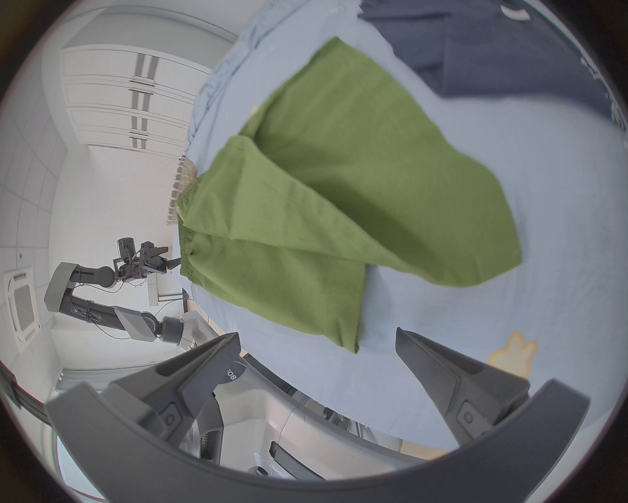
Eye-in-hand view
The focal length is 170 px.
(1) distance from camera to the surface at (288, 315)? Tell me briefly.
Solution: The distance from the camera to the surface at (288, 315) is 13.3 cm.
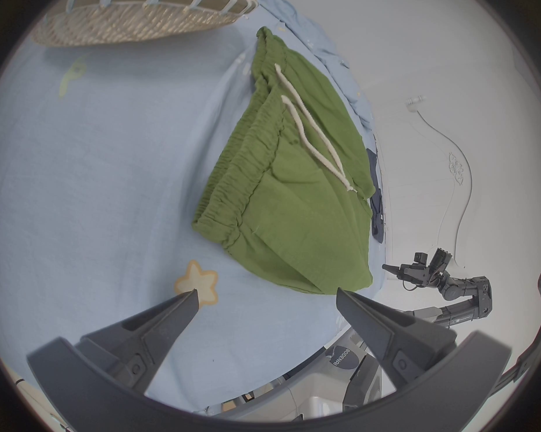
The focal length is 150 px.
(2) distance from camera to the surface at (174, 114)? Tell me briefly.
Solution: The distance from the camera to the surface at (174, 114) is 9.3 cm.
